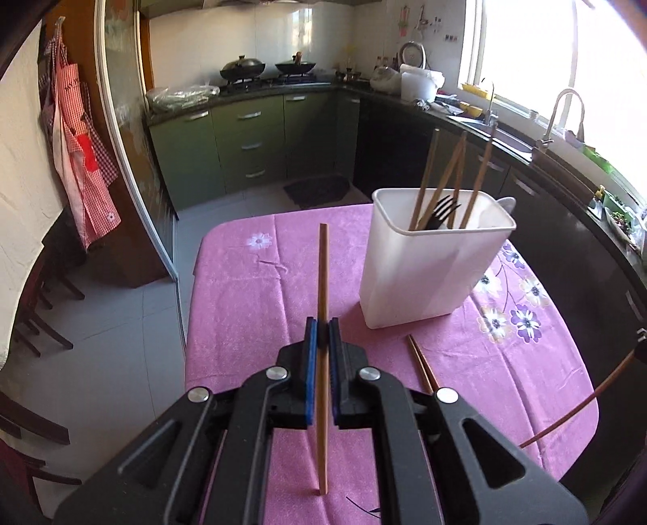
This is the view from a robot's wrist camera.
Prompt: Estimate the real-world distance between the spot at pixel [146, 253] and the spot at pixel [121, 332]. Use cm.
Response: 47cm

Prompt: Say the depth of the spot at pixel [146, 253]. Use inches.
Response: 42in

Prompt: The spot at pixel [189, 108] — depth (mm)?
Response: 1120mm

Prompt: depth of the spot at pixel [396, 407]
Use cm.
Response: 6cm

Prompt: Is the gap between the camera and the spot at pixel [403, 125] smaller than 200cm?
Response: yep

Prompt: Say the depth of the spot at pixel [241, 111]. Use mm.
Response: 1294mm

